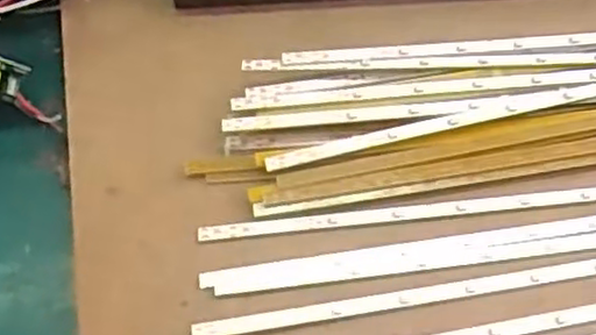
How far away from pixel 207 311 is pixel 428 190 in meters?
0.10

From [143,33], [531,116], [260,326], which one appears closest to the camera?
[260,326]

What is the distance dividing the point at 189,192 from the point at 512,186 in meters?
0.13

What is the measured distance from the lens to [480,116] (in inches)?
12.19

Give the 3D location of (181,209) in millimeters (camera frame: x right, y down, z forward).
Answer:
(-45, 16, 302)

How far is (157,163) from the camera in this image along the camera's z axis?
313 millimetres

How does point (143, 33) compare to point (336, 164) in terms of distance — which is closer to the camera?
point (336, 164)

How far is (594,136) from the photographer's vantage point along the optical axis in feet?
1.01

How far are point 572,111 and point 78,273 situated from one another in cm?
20.3

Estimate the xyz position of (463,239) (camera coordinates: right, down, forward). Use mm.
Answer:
(63, 27, 295)

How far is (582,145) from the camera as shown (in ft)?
1.00

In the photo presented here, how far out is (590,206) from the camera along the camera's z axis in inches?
11.80

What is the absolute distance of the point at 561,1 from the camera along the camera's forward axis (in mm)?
359

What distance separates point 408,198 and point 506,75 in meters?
0.07

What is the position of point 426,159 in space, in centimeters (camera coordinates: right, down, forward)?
(5.1, -0.3, 30.5)

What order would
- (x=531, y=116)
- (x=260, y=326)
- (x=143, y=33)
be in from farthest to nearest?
(x=143, y=33) > (x=531, y=116) > (x=260, y=326)

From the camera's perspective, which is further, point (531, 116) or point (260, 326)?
point (531, 116)

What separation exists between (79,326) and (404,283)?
0.12m

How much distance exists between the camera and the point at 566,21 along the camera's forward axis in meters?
0.35

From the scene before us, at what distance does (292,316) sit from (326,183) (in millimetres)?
54

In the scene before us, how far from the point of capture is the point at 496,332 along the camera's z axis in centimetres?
27.7

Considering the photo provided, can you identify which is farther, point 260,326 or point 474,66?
point 474,66

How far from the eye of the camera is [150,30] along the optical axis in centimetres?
34.7
